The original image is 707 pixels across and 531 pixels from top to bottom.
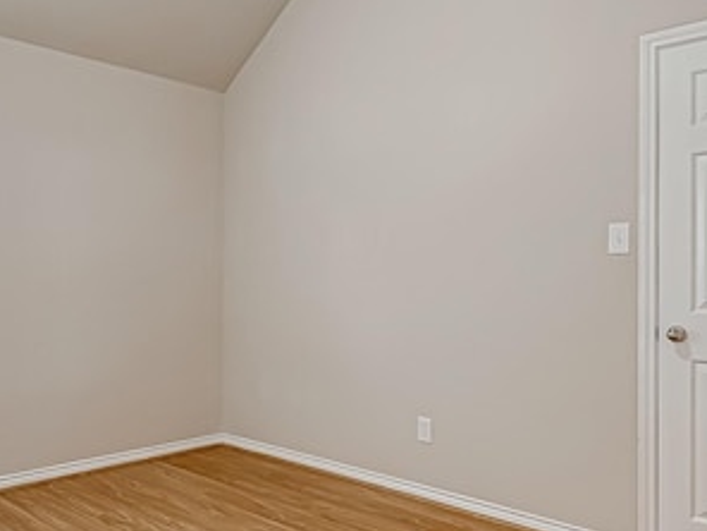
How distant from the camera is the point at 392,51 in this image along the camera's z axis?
386 centimetres

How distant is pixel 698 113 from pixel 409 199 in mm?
1394

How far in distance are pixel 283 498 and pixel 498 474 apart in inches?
43.5

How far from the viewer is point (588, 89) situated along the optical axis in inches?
125

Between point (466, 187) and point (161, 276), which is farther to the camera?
point (161, 276)

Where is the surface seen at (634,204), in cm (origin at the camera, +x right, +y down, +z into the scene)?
(115, -25, 304)

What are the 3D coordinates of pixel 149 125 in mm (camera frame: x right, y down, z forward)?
(-1332, -899, 4394)

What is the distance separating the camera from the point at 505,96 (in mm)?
3408

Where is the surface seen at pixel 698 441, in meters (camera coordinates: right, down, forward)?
(1.34, 0.69, 2.88)

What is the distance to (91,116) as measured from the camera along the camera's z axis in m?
4.09

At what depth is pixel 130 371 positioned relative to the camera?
429 centimetres

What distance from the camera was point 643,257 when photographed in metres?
3.01

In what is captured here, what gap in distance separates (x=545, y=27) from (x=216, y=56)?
217cm

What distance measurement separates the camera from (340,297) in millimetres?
4124

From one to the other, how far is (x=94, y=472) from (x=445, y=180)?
2.64m

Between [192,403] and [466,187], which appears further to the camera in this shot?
[192,403]

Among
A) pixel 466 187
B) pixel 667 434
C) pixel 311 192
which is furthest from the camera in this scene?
pixel 311 192

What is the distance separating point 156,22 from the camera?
4.05 metres

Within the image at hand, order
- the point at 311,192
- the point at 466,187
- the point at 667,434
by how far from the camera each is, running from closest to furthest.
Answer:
the point at 667,434
the point at 466,187
the point at 311,192

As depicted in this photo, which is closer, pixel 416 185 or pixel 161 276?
pixel 416 185

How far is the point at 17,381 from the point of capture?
3717mm

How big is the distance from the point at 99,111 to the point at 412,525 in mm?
2947

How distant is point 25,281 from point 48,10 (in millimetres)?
1482
